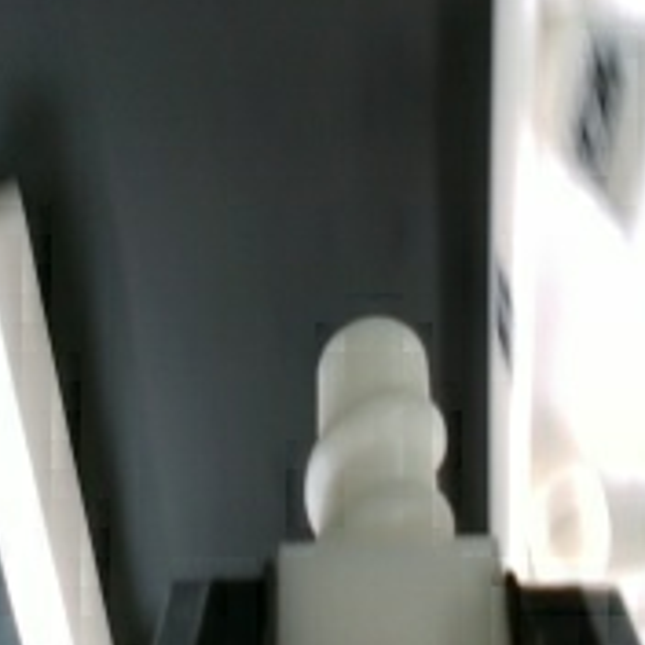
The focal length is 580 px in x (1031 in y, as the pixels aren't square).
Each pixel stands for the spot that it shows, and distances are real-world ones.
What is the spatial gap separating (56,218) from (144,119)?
0.043 m

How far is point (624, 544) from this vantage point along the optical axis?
0.262m

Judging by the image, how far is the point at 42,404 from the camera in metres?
0.244

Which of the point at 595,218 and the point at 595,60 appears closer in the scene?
the point at 595,60

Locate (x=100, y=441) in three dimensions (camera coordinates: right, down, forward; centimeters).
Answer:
(-9.7, 2.9, 26.0)

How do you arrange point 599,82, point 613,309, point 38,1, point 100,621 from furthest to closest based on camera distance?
1. point 100,621
2. point 613,309
3. point 38,1
4. point 599,82

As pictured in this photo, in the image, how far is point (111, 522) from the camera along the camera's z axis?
0.884 feet

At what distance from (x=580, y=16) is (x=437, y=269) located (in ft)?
0.275

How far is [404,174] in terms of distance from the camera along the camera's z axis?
23.5cm

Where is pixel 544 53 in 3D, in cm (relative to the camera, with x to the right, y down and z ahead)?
(7.7, -5.3, 19.8)

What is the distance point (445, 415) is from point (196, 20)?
141mm

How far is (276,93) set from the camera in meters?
0.228

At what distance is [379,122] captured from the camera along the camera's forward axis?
0.231 m

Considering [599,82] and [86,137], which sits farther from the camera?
[86,137]

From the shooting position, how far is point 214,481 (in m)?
0.266

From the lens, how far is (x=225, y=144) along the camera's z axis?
0.762 ft

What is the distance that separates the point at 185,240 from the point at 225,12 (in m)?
0.054

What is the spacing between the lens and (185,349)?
25.1 centimetres

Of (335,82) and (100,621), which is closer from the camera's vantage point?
(335,82)

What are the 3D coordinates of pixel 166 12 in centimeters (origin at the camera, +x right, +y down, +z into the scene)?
(-5.8, -6.6, 22.1)

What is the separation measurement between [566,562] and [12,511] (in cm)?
23.0

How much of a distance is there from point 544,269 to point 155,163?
16.2cm

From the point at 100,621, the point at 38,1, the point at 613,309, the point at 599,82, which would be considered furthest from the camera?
the point at 100,621
